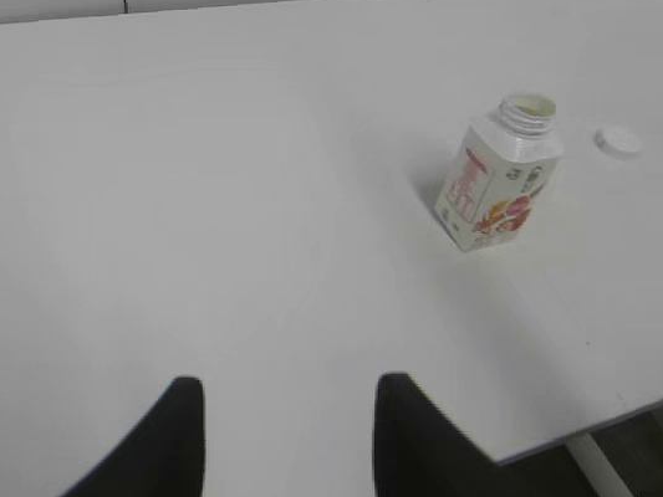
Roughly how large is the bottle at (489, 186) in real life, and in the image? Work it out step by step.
Physical span ~ 12.8 cm
Opposite edges: (458, 245), (540, 95)
Apparent span = sqrt((540 - 458)**2 + (245 - 95)**2) = 171 px
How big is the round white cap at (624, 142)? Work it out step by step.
Physical span ~ 4.3 cm
Opposite edges: (596, 142), (641, 142)
Apparent span = 641 - 596 = 45 px
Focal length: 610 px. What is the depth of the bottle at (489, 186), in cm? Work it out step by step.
Depth = focal length * physical span / apparent span = 610 * 12.8 / 171 = 45.7 cm
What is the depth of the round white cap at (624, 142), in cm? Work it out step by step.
Depth = focal length * physical span / apparent span = 610 * 4.3 / 45 = 58.3 cm
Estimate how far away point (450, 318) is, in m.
0.450
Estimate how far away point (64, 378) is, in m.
0.390
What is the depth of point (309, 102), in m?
0.616
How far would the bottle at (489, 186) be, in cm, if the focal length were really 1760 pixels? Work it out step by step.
Depth = focal length * physical span / apparent span = 1760 * 12.8 / 171 = 131.7 cm
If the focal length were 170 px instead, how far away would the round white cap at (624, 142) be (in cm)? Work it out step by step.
Depth = focal length * physical span / apparent span = 170 * 4.3 / 45 = 16.2 cm
